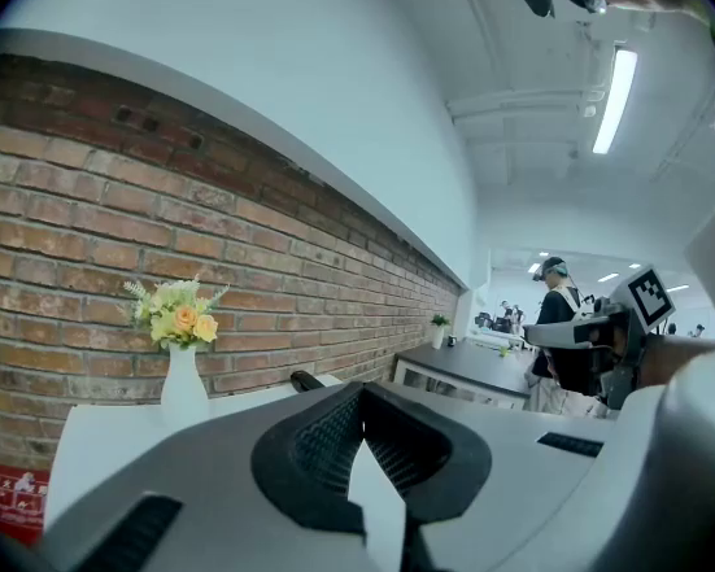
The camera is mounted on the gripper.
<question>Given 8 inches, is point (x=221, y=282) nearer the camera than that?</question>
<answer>no</answer>
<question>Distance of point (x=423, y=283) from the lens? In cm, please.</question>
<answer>It's roughly 140 centimetres from the lens.</answer>
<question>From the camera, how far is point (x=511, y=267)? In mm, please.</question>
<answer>Approximately 4014 millimetres.</answer>
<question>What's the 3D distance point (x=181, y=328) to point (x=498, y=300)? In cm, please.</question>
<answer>Roughly 536 centimetres in a straight line.</answer>
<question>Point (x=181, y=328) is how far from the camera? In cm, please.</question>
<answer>I'd estimate 24 centimetres.</answer>
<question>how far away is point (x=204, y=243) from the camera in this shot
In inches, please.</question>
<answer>Close to 15 inches.</answer>
